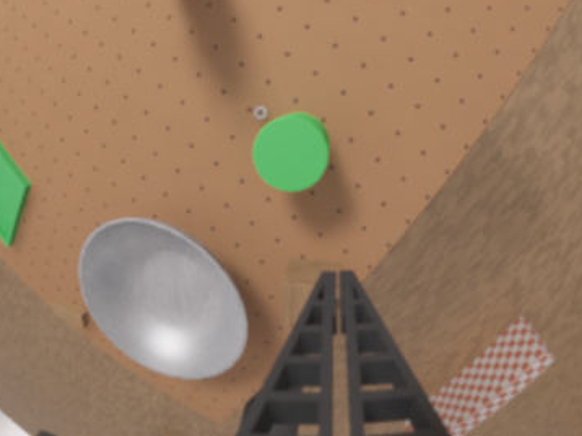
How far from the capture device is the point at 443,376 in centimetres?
151.2

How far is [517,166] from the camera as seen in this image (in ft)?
3.66

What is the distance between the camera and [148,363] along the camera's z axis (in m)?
0.35

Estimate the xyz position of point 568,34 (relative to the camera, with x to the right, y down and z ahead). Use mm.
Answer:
(1066, -695, 895)

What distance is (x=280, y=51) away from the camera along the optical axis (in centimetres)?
26.8

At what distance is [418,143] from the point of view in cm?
28.0

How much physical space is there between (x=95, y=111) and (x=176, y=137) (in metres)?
0.10

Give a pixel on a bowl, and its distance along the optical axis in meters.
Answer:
[163, 298], 0.371 meters

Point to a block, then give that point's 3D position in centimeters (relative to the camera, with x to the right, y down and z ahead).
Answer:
[301,287], at (0.8, 5.8, 28.8)

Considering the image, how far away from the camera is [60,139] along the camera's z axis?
0.33 metres

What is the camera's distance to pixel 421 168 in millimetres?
287

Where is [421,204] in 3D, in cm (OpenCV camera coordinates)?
(11.8, -1.1, 29.8)

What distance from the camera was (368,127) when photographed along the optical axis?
281 millimetres

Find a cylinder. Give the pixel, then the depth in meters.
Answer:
[291,152], 0.241 meters
